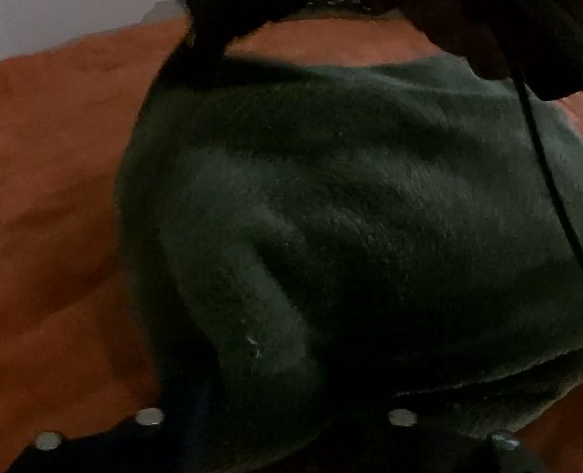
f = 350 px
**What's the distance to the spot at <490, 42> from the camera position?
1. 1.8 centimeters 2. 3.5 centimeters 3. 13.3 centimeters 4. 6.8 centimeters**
3

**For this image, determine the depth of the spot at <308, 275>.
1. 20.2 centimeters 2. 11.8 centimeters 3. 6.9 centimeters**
2

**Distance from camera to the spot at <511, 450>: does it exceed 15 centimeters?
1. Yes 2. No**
2

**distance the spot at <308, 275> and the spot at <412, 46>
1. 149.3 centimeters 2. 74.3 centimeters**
2

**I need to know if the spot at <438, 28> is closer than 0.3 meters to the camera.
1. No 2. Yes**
2

